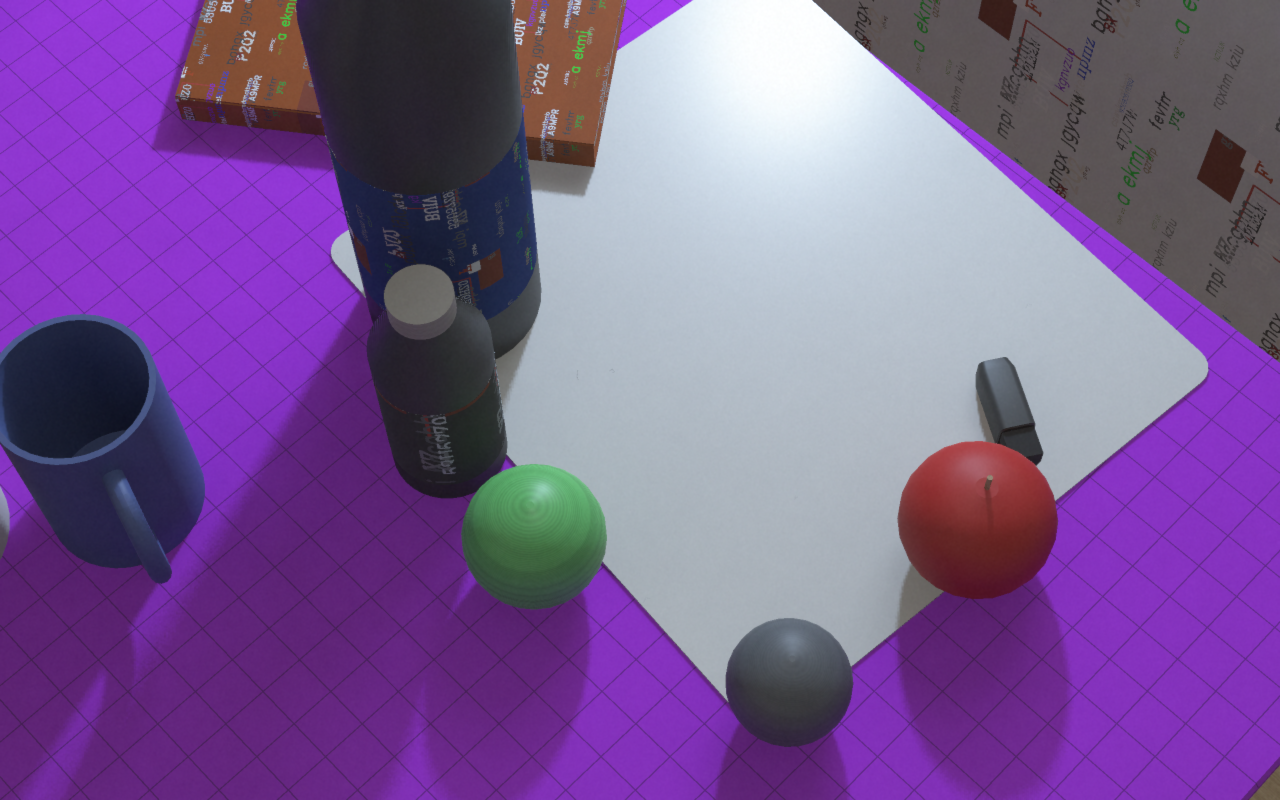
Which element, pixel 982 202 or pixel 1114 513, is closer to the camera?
pixel 1114 513

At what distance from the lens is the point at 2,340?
41.46 inches

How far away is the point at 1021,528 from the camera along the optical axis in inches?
36.52

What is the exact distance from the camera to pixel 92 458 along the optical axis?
2.944 ft

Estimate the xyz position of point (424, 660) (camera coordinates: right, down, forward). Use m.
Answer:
(-0.100, 0.121, 0.968)

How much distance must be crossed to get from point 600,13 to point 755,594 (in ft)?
1.110

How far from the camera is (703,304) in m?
1.056

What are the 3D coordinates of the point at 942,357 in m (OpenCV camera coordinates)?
(0.151, -0.021, 1.040)

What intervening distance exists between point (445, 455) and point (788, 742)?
20.5 centimetres

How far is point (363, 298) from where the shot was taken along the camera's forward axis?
41.82 inches

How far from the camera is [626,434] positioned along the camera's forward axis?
40.21 inches

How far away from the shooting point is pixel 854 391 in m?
1.031

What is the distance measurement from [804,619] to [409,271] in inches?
9.75

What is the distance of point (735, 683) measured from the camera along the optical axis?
0.915 metres

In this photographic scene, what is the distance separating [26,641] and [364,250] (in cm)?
24.2

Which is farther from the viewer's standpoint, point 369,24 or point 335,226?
point 335,226

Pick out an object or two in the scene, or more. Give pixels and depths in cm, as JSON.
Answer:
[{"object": "ball", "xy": [789, 682], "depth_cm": 90.1}]
